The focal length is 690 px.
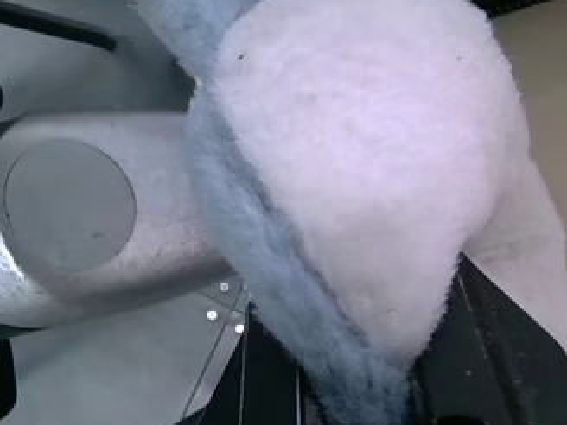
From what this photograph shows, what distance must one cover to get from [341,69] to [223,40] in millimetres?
14

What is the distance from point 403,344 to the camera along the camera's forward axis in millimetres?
66

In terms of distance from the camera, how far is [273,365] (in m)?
0.069

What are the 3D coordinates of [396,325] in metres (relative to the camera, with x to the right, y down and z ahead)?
(0.011, 0.011, 0.066)

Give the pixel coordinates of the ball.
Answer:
(339, 121)

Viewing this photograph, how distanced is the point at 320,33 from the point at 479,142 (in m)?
0.020

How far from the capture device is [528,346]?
0.214 ft

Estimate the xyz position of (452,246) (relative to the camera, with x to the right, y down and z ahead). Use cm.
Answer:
(1.7, 0.3, 6.9)

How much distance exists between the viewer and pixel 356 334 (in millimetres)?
66

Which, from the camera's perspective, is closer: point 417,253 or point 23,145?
point 417,253

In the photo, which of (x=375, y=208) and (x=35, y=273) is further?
(x=35, y=273)

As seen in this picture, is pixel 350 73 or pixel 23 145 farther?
pixel 23 145

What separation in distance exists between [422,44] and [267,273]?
0.028m

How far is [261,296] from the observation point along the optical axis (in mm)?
67

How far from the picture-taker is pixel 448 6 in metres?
0.073

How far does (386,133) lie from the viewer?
0.065 meters

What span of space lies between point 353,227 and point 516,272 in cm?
4.4

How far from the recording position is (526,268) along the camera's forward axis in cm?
10.1
